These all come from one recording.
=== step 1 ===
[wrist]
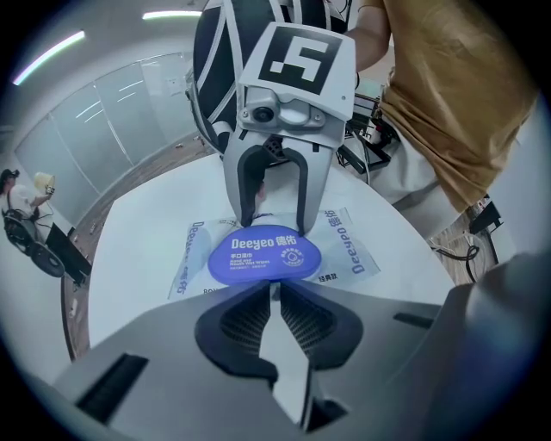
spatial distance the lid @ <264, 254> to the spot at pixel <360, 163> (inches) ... 10
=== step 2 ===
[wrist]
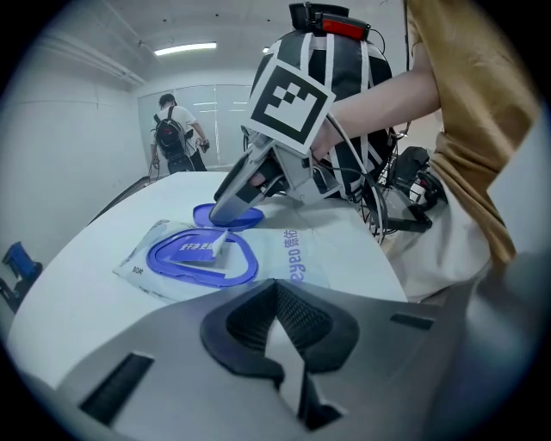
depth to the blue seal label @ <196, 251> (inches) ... 5
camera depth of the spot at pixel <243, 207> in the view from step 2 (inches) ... 6
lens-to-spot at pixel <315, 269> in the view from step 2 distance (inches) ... 5
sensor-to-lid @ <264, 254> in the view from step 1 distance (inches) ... 6
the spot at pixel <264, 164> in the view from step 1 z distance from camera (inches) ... 7
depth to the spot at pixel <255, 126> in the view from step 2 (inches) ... 4
